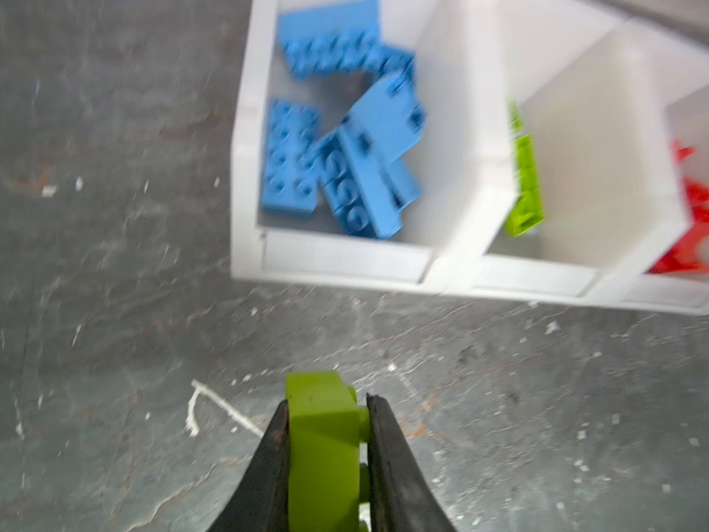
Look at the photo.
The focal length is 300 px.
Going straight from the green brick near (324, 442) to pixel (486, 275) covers 14.1 cm.
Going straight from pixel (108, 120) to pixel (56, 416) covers 15.2 cm.
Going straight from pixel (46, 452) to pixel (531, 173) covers 32.9 cm.
